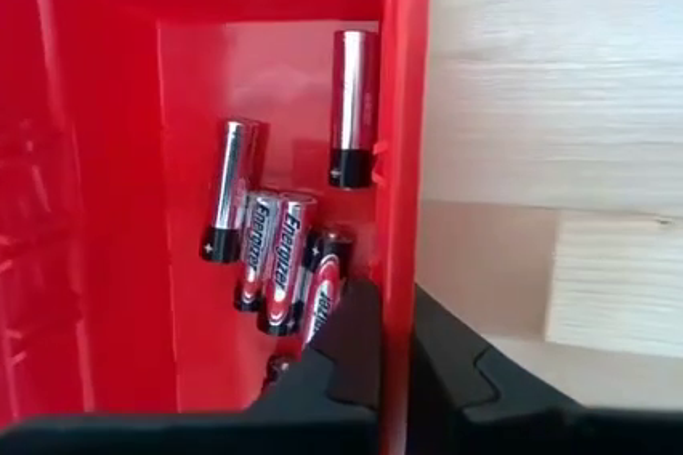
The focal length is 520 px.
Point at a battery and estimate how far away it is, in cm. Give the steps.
Pixel: (356, 44)
Endpoints: (350, 188), (357, 31)
Size in pixels = √((357 − 350)² + (188 − 31)²) = 157 px
Real size ≈ 4.6 cm
Depth = focal length × real size / size in pixels = 520 × 4.6 / 157 = 15.2 cm
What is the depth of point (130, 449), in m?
0.034
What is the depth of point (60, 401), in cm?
15.0
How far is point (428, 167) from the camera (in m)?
0.180
